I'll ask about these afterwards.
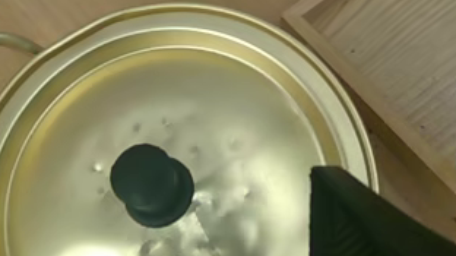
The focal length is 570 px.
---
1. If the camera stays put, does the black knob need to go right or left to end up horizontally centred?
right
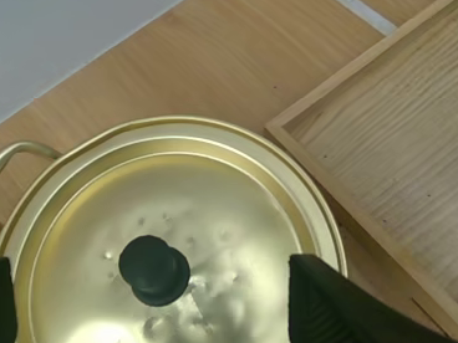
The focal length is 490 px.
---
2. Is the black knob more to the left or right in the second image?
left
